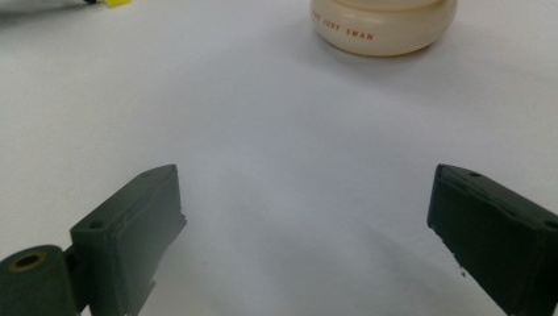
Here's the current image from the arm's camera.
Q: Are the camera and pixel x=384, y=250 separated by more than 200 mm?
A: no
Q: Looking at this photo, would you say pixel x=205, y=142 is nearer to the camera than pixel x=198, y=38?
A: yes
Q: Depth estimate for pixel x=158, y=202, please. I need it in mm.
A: about 79 mm
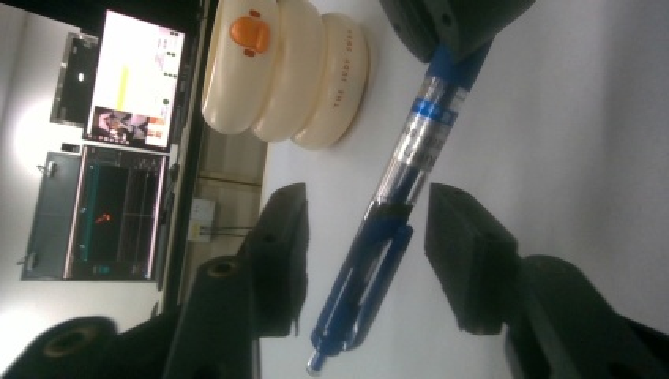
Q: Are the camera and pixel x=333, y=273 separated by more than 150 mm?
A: yes
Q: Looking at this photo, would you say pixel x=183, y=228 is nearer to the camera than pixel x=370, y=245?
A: no
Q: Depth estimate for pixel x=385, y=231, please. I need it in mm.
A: about 87 mm
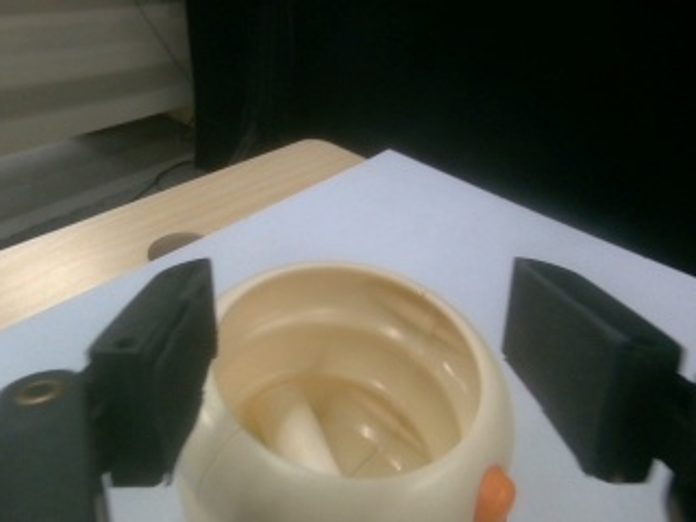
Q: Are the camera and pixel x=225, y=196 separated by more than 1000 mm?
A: no
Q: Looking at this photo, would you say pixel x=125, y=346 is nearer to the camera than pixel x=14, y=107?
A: yes
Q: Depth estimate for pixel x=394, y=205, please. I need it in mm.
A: about 403 mm
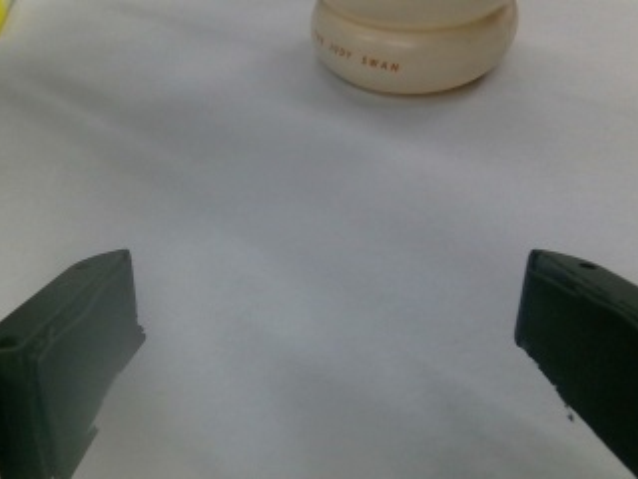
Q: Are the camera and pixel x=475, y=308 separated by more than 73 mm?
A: yes
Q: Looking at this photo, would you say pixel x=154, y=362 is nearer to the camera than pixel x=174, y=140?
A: yes
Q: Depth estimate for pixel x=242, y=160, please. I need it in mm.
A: about 193 mm
